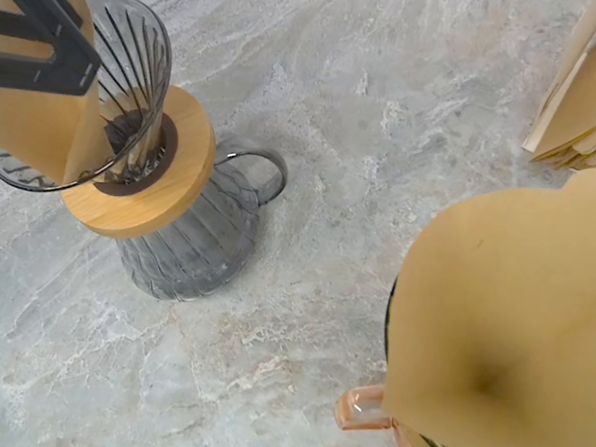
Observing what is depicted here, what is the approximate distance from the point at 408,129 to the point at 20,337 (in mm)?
340

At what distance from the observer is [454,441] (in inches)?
6.35

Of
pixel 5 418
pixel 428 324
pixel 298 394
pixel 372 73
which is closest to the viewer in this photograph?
pixel 428 324

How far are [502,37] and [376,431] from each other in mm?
306

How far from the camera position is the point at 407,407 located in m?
0.171

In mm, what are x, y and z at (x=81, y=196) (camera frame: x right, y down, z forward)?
(-131, -15, 318)

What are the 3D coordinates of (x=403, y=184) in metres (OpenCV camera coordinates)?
(0.076, -0.027, 0.403)

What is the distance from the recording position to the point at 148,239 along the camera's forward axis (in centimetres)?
33.5

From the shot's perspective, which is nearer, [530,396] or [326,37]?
[530,396]

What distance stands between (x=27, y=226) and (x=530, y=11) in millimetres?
456

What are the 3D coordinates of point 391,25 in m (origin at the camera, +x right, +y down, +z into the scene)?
(0.079, -0.160, 0.471)

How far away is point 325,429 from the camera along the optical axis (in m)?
0.340

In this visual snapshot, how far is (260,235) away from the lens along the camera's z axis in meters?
0.409

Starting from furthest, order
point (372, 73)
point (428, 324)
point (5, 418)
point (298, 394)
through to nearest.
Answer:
1. point (372, 73)
2. point (5, 418)
3. point (298, 394)
4. point (428, 324)

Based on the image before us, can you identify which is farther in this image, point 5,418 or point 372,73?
point 372,73

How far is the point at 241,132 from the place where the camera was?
0.455 meters

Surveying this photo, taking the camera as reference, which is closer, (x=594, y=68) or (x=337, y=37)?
(x=594, y=68)

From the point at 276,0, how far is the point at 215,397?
1.143 ft

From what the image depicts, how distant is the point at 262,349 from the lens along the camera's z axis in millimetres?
370

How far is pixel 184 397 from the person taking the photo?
14.42 inches

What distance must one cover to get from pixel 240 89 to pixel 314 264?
0.176m

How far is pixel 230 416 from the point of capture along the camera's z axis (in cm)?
35.5

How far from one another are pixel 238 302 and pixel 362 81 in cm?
20.2
